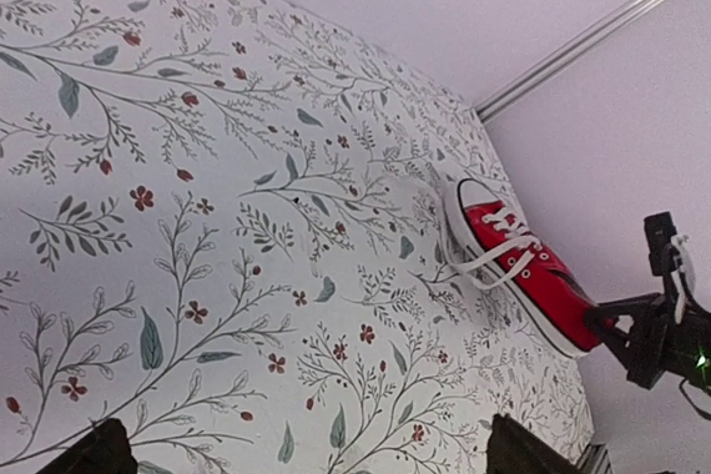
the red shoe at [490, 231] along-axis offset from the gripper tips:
33.0 centimetres.
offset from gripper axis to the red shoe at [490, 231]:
19.7 centimetres to the right / 9.8 centimetres down.
